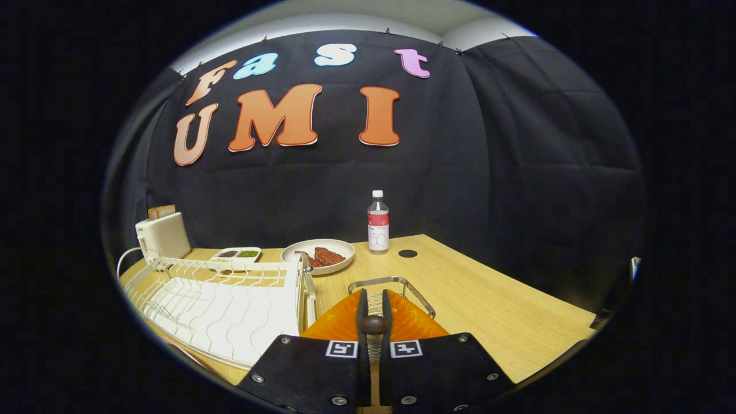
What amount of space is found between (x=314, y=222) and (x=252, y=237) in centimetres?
25.8

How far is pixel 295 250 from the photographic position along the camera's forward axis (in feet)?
1.701

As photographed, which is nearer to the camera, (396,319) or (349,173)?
(396,319)

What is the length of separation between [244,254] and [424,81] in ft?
3.563

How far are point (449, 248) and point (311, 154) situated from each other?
0.581 metres

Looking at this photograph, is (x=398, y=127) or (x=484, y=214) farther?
(x=484, y=214)

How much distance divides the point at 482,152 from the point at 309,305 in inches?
35.53

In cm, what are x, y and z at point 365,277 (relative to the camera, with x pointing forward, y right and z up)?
(38.0, -1.3, -15.2)

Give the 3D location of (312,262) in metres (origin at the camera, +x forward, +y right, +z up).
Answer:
(0.427, -0.144, -0.132)

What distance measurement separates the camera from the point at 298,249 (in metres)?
0.529

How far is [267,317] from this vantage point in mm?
218

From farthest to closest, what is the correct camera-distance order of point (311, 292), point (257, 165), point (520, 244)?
point (520, 244)
point (257, 165)
point (311, 292)

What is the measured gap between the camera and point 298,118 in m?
0.567

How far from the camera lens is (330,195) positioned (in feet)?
2.141

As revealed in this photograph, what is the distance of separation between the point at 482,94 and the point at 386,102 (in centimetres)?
53.0

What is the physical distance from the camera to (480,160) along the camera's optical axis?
0.718 meters

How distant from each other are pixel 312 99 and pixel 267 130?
21.8 cm

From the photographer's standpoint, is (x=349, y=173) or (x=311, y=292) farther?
(x=349, y=173)

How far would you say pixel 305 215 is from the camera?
25.31 inches

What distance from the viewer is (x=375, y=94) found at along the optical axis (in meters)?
0.616

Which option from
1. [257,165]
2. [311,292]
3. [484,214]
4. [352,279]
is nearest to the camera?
[311,292]

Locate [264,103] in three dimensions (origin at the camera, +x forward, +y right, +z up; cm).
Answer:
(51.3, -41.6, 49.7)

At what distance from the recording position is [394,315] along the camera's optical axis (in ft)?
0.334
